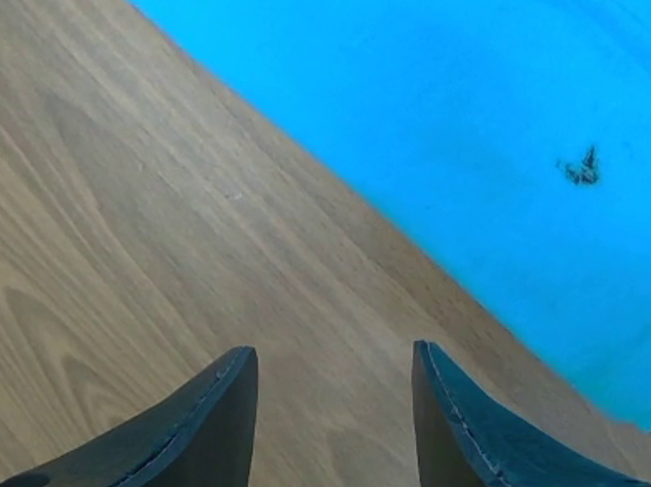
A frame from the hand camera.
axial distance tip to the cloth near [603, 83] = 3.3 in
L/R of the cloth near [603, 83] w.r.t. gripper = Right
